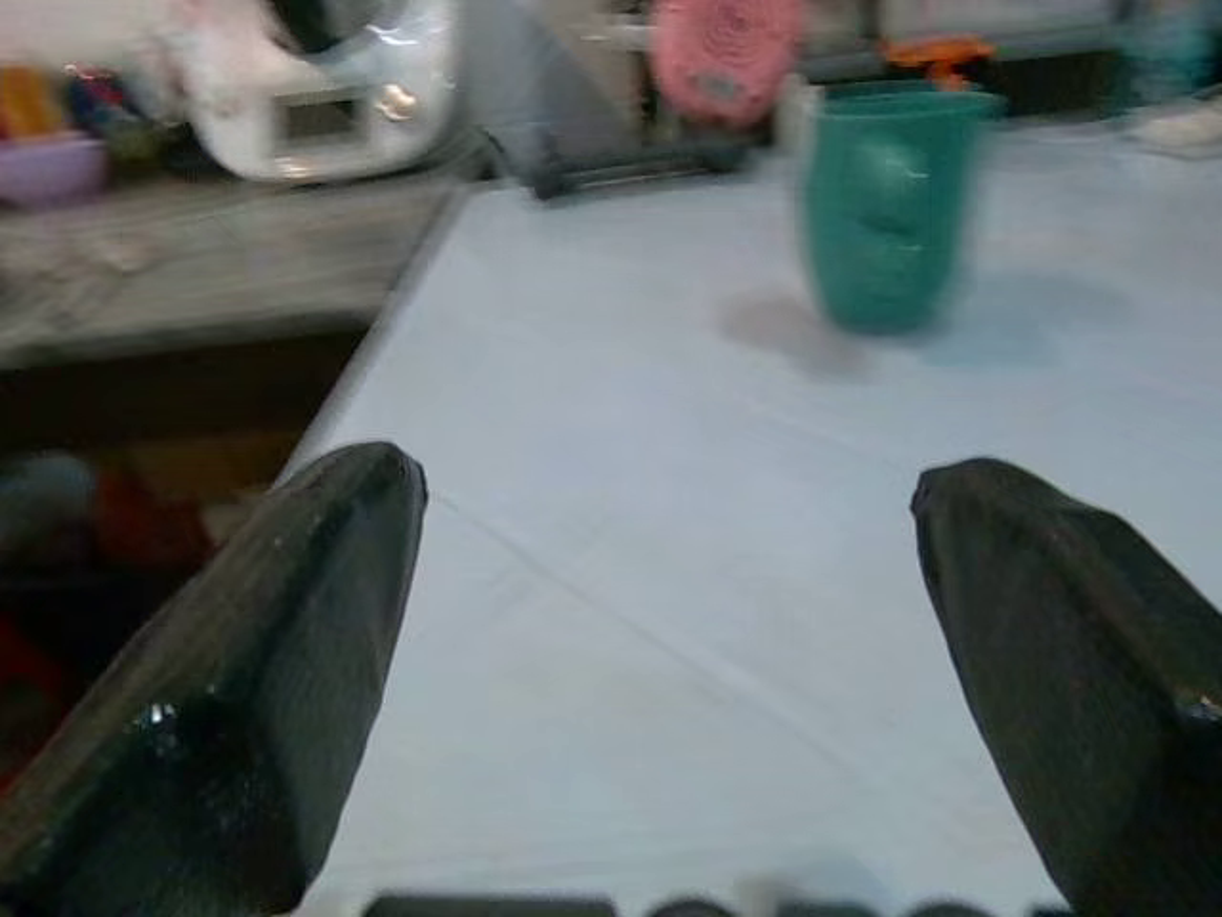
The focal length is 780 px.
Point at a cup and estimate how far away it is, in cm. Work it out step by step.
Position in the image: (888, 203)
Edges: (799, 180), (963, 224)
Size in pixels = √((963 − 799)² + (224 − 180)²) = 170 px
True size ≈ 7.0 cm
Distance = focal length × true size ÷ size in pixels = 780 × 7.0 ÷ 170 = 32.1 cm
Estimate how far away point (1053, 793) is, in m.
0.07
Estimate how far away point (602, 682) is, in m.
0.19
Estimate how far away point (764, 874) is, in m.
0.14
